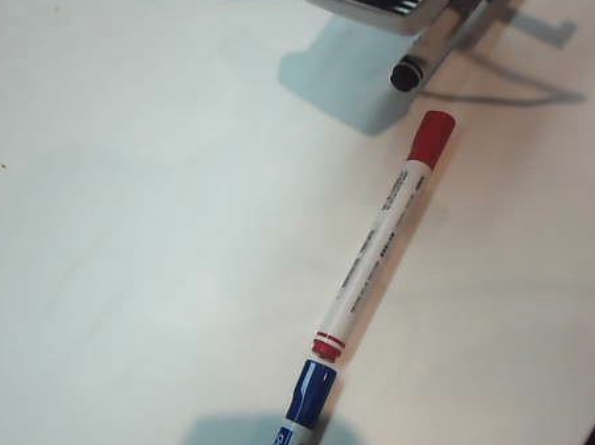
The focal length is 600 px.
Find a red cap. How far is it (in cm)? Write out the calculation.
Pixel: (434, 131)
Opposite edges: (419, 160), (443, 112)
Apparent size = √((443 − 419)² + (160 − 112)²) = 54 px
Real size ≈ 2.9 cm
Depth = focal length × real size ÷ apparent size = 600 × 2.9 ÷ 54 = 32.2 cm
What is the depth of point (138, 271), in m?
0.338
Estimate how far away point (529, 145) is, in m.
0.317
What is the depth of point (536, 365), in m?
0.285
